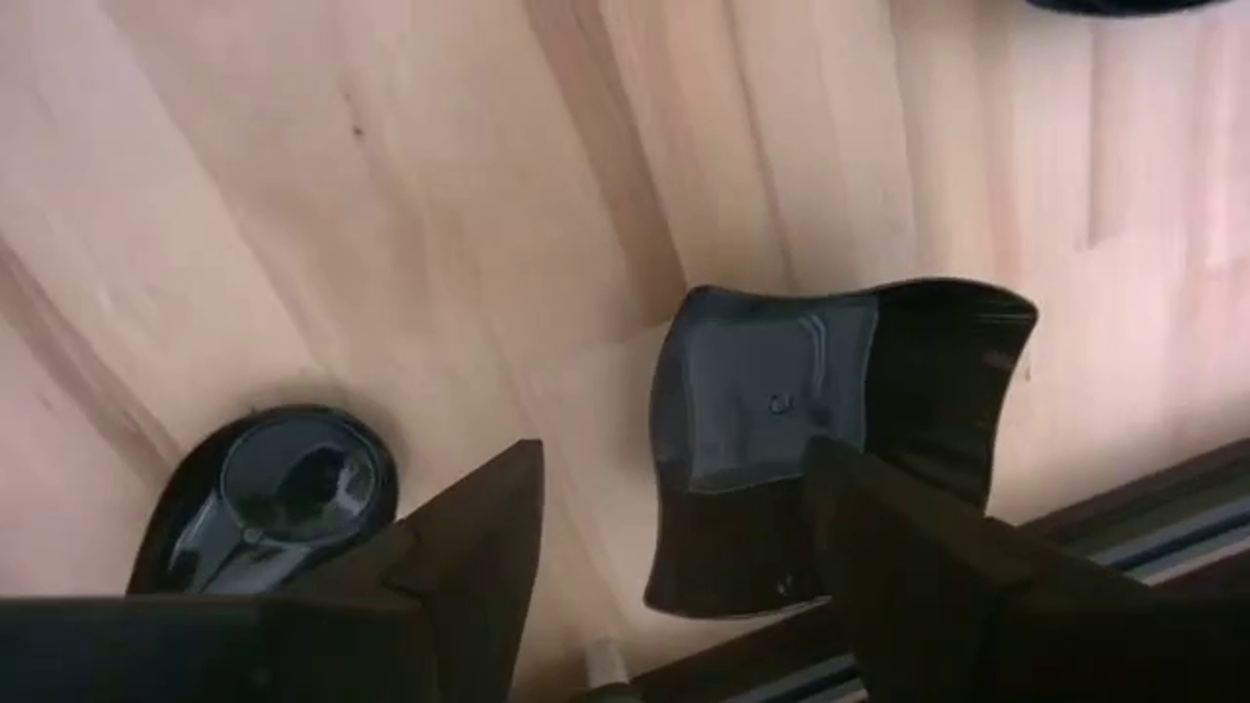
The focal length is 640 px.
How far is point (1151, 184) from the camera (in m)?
0.17
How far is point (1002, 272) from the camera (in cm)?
17.4
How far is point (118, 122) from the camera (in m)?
0.13
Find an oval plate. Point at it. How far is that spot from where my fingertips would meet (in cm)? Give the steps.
Where the fingertips would meet: pixel (682, 463), depth ≈ 10.9 cm
Oval plate: pixel (274, 496), depth ≈ 15.6 cm
Ahead = object depth - fingertip depth = 15.6 - 10.9 = 4.7 cm
Right of the fingertips ≈ -9.7 cm
Down from the fingertips ≈ 1.7 cm
Total distance = sqrt(ahead^2 + right^2 + down^2) = sqrt(4.7^2 + (-9.7)^2 + 1.7^2) = 10.9 cm
